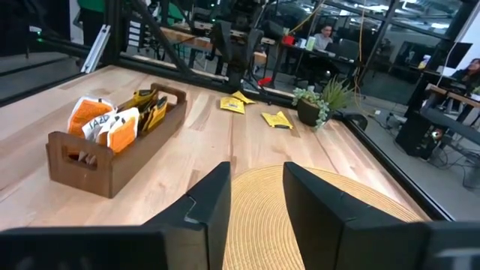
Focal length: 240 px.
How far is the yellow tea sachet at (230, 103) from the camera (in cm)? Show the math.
Real span ≈ 6.3 cm
Endpoints: (220, 101), (244, 107)
Span in the image = sqrt((244 - 220)^2 + (107 - 101)^2) = 25 px
Distance from the camera = focal length * real span / span in the image = 240 * 6.3 / 25 = 60.5 cm
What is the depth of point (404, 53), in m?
3.849
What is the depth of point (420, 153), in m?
3.026
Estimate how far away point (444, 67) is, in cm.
340.9
